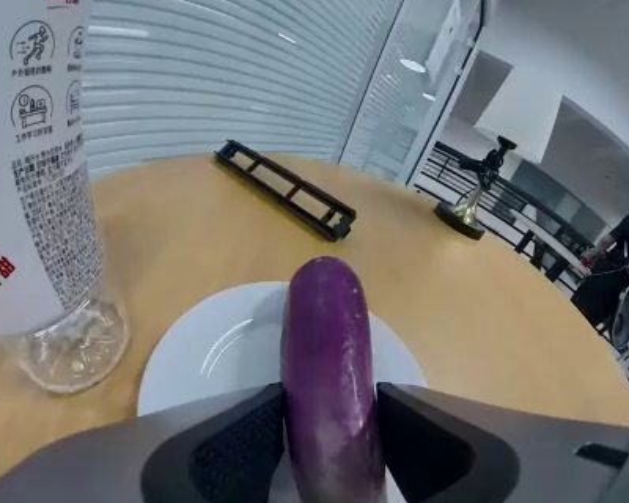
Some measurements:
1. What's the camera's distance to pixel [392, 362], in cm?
13.8 centimetres.
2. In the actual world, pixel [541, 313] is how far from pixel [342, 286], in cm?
41.4 centimetres.
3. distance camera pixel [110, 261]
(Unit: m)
0.149 metres.
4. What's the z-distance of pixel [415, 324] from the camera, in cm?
19.0 centimetres.
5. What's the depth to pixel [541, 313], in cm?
29.1 centimetres.
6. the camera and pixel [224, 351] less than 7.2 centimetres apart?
No.
